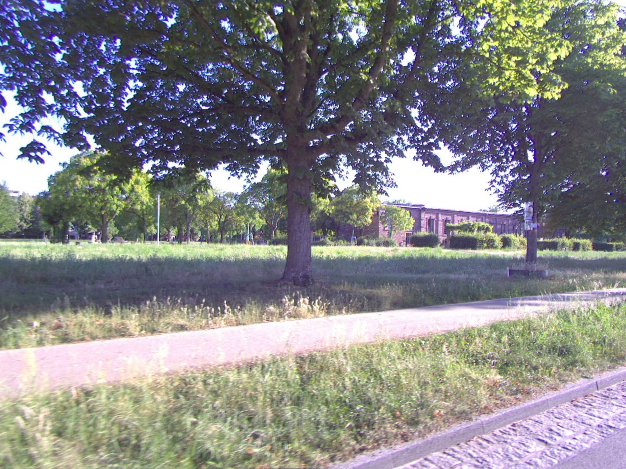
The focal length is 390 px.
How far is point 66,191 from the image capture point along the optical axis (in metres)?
30.7

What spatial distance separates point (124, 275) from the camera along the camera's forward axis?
8.74m

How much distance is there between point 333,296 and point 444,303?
7.31 feet

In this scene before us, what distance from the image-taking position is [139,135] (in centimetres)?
1030

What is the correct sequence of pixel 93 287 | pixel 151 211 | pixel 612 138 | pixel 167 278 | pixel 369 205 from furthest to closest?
pixel 369 205
pixel 151 211
pixel 612 138
pixel 167 278
pixel 93 287

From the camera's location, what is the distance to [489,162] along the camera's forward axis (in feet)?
53.3

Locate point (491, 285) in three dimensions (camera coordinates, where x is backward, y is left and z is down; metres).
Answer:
(-10.13, -4.57, 1.26)

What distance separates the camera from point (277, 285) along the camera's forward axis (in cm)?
775

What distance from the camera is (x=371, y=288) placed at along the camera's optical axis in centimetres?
805

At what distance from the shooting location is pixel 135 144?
988cm

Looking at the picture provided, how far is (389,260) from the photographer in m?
17.0

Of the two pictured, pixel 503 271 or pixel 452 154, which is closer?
pixel 503 271

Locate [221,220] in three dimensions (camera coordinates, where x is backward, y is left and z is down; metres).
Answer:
(-57.94, 13.99, -2.04)

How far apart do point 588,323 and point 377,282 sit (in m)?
3.78

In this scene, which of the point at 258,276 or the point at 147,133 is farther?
the point at 147,133

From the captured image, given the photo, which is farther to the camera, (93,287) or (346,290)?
(346,290)

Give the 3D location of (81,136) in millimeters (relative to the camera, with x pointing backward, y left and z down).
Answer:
(-7251, 4484, -1827)

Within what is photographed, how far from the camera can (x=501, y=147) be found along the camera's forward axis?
14.7 metres

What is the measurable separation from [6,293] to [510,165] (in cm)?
1524

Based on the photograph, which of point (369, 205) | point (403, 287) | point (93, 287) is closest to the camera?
point (93, 287)

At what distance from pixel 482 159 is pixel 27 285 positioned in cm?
1709

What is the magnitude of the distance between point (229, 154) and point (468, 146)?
8111 mm

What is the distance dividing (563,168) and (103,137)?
16.5 meters
